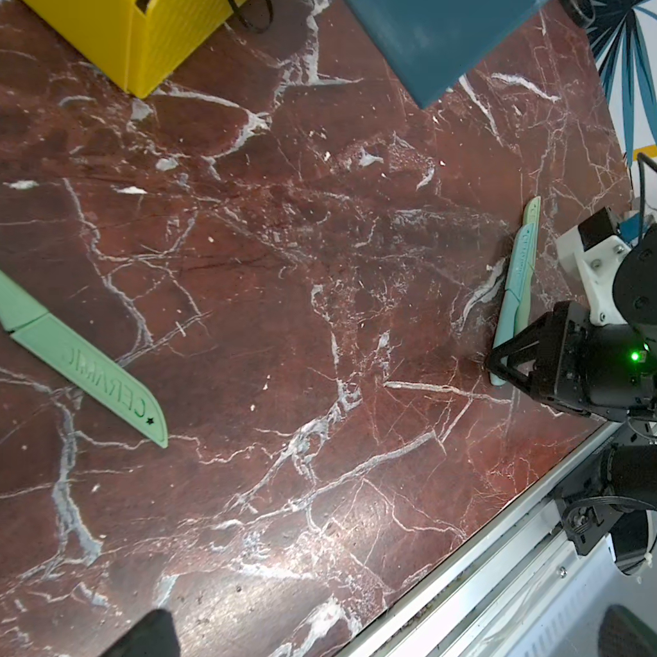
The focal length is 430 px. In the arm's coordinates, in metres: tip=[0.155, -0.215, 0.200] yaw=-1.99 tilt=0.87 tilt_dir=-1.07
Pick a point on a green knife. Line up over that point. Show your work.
Green knife: pixel (124, 389)
Going straight down, the gripper lands at: (192, 529)
Offset right in the picture ≈ -0.042 m
Offset up in the picture ≈ 0.071 m
Picture right, in the arm's axes = (cos(yaw), sin(yaw)) = (cos(-1.99), sin(-1.99)) = (-0.407, -0.913)
Picture up, in the arm's axes = (-sin(yaw), cos(yaw)) = (0.913, -0.407)
Move = offset right × picture right + offset up × picture up = -0.042 × (-0.407, -0.913) + 0.071 × (0.913, -0.407) = (0.082, 0.009) m
Goal = tip + move = (0.155, -0.215) + (0.082, 0.009) = (0.237, -0.206) m
Length of the move = √(0.082² + 0.009²) = 0.082 m
Lined up before the move (within 0.02 m)? 0.082 ≥ 0.02, so no
